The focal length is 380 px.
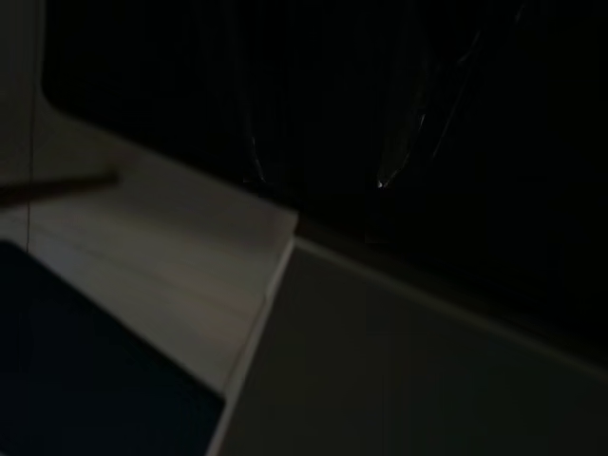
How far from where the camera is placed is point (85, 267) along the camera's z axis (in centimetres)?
89.9

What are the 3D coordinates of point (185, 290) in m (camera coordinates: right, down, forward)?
(-0.282, 0.132, 0.881)

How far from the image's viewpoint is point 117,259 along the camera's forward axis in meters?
0.876

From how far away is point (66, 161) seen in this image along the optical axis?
843mm

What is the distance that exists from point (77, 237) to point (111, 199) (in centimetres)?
13.9

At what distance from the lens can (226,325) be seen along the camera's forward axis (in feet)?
2.972

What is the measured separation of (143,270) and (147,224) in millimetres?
113

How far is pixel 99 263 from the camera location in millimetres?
889

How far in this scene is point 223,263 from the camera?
0.847 m

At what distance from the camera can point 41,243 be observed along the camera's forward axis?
91.0 centimetres

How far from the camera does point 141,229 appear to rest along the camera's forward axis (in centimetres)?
84.8

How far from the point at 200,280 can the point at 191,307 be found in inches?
3.09

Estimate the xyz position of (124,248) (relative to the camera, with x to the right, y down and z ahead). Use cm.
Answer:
(-41.7, 3.4, 86.5)

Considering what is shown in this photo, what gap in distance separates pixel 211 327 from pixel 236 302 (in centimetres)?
9.9

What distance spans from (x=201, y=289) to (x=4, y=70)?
2.065 ft

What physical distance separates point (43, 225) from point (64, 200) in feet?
0.296

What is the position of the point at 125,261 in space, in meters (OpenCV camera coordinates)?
(-0.420, 0.065, 0.875)

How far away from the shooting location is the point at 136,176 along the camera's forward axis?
82.6 cm
